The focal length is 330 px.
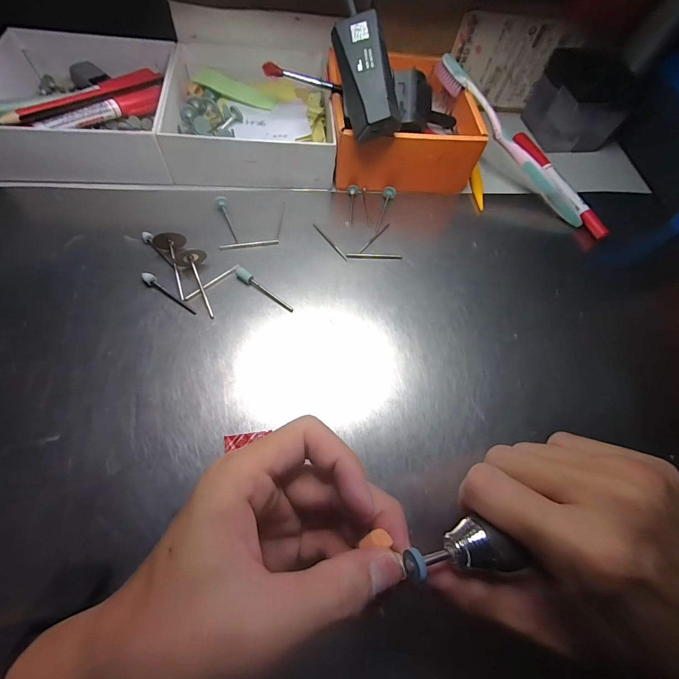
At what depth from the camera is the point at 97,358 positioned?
0.199 m

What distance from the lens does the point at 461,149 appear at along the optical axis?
0.874ft

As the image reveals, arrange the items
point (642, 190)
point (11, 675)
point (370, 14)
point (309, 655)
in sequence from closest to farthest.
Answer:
point (11, 675) → point (309, 655) → point (370, 14) → point (642, 190)

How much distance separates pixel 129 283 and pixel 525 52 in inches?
16.42

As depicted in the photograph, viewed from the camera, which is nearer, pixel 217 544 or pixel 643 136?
pixel 217 544

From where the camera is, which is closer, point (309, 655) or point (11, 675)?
point (11, 675)

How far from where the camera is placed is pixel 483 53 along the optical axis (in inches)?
12.56

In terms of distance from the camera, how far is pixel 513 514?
0.406ft

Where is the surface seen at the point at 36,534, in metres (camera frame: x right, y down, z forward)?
(-0.145, 0.093, 0.159)

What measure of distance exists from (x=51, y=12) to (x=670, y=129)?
2.325 ft

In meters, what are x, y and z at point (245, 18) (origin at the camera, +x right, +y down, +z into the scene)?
(-0.085, -0.288, 0.298)

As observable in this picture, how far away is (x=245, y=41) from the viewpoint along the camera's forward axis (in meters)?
0.302

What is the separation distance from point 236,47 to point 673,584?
447 millimetres

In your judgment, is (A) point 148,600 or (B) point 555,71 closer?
(A) point 148,600

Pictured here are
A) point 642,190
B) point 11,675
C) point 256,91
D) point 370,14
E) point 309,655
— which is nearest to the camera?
point 11,675

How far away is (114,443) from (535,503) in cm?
20.4

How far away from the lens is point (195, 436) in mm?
185

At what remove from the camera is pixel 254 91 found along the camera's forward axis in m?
0.303

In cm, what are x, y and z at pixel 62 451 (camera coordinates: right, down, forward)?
(-14.7, 5.9, 17.7)

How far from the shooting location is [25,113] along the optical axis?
230 millimetres

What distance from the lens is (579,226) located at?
0.298 metres

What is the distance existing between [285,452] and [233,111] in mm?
289

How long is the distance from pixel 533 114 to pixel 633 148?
0.367ft
